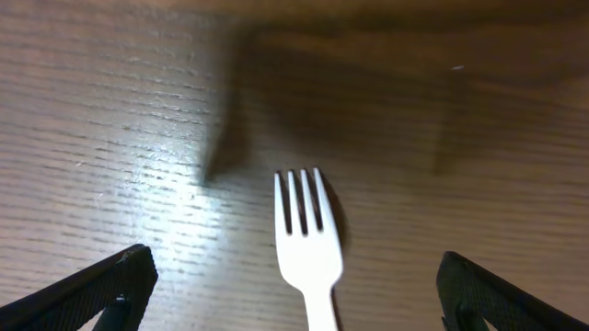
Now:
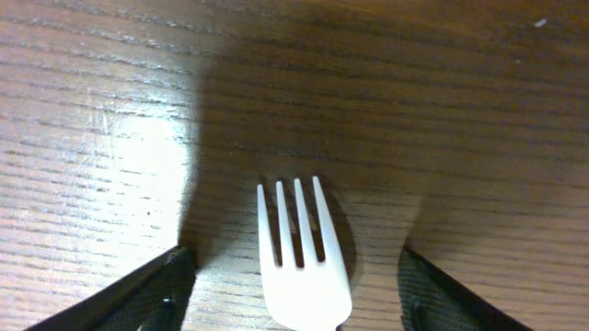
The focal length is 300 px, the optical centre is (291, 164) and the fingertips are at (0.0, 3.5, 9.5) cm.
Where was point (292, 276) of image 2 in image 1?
[300, 241]
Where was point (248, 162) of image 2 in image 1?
[267, 157]
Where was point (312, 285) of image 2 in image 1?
[313, 249]
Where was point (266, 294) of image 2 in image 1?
[279, 258]
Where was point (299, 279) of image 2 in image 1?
[305, 243]
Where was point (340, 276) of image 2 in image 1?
[335, 242]
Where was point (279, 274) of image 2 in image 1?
[290, 240]
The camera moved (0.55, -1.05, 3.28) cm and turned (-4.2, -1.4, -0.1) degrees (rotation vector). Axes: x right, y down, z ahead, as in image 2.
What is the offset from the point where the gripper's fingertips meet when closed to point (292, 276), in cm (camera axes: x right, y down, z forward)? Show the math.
In image 1: (300, 241)
Lens distortion: small
With the camera's turn undone = (300, 241) rotated by (4.2, 1.4, 0.1) degrees = (307, 218)
Shift in y = 218 − 276 = -58 px
Pixels from centre = 218 − 164 = 54 px
Depth = (focal length × move down − pixels from centre × move ahead) ÷ shift = (300 × (-1.05) − 54 × 3.28) ÷ (-58) = (-315 − 177.12) ÷ (-58) = -492.12 ÷ (-58) = 8.5 cm
Right of the camera = (x − centre x) × depth ÷ focal length = (292 − 291) × 8.5 ÷ 300 = 0.0 cm
Down from the camera = (y − centre y) × depth ÷ focal length = (276 − 164) × 8.5 ÷ 300 = 3.2 cm
Offset = (right, down, depth) − fingertips = (0.0, 3.2, 8.5) − (0.0, 3.5, 9.5) = (0.0, -0.3, -1.0) cm
Between the fingers? yes
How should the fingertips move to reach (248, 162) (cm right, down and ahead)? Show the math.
In image 1: (267, 157)
Lens distortion: small
With the camera's turn undone = (267, 157) rotated by (4.2, 1.4, 0.1) degrees = (274, 135)
Shift in y = 135 − 162 = -27 px
Pixels from centre = 135 − 164 = -29 px
Depth = (focal length × move down − pixels from centre × move ahead) ÷ shift = (300 × (-1.05) − (-29) × 3.28) ÷ (-27) = (-315 − (-95.12)) ÷ (-27) = -219.88 ÷ (-27) = 8.1 cm
Right of the camera = (x − centre x) × depth ÷ focal length = (248 − 291) × 8.1 ÷ 300 = -1.2 cm
Down from the camera = (y − centre y) × depth ÷ focal length = (162 − 164) × 8.1 ÷ 300 = -0.1 cm
Offset = (right, down, depth) − fingertips = (-1.2, -0.1, 8.1) − (0.0, 3.5, 9.5) = (-1.2, -3.6, -1.4) cm
Between the fingers? no
